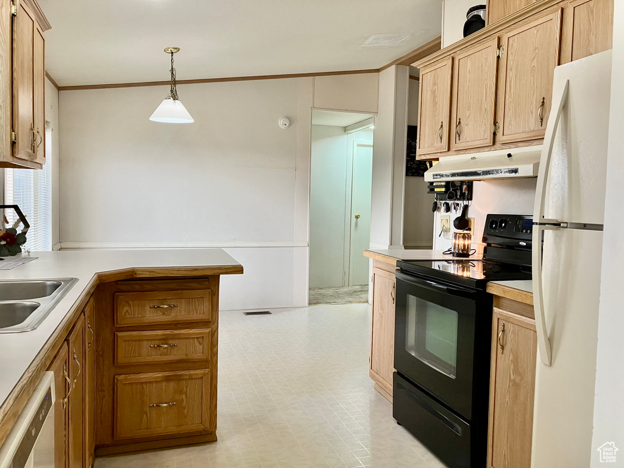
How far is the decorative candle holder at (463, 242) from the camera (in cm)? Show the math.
Opposite edges: (462, 231), (462, 257)
True size ≈ 15.7 cm
Size in the image = 257 - 231 = 26 px
Focal length ≈ 510 px
Depth = focal length * true size / size in the image = 510 * 15.7 / 26 = 308.0 cm
